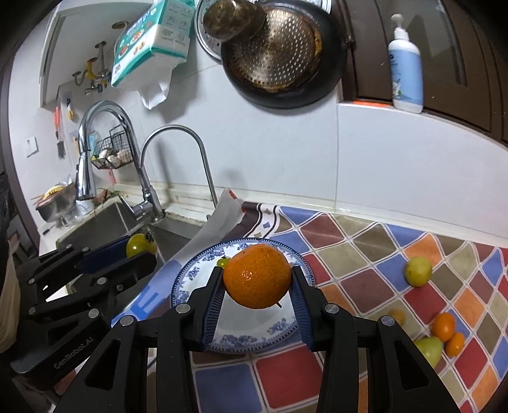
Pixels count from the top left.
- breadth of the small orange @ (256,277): 3.7 centimetres
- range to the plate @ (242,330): 21.8 centimetres
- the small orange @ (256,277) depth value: 9.5 centimetres
